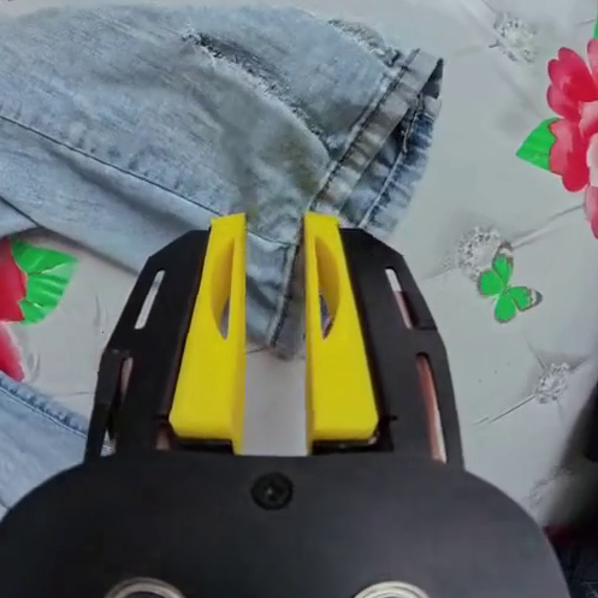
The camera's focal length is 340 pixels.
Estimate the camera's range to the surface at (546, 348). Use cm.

about 21.6 cm

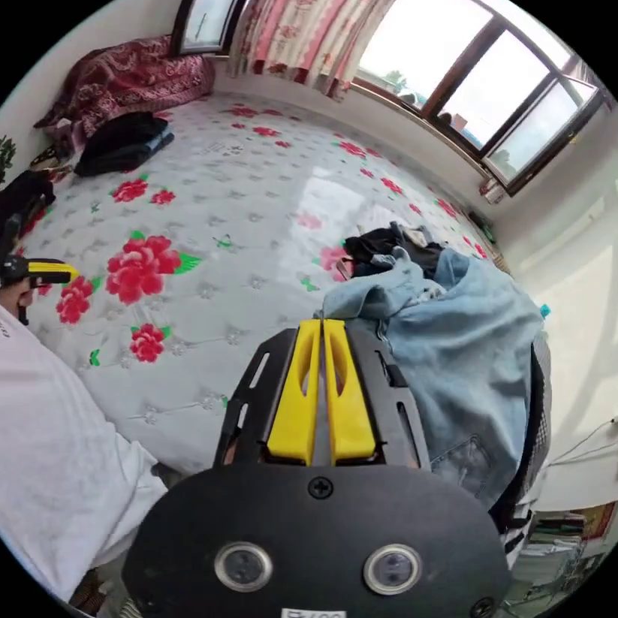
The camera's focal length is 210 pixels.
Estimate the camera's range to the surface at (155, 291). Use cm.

about 45.9 cm

